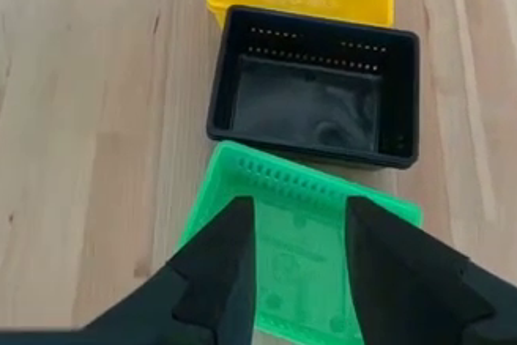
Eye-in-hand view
Question: Is the black basket at (x=316, y=82) too wide relative to a 0.074 m gripper opening?
Answer: Yes

Question: Which direction in the image, down or up, should the green basket at (x=304, y=312) be moved toward the black basket at (x=316, y=82)?
Answer: Up

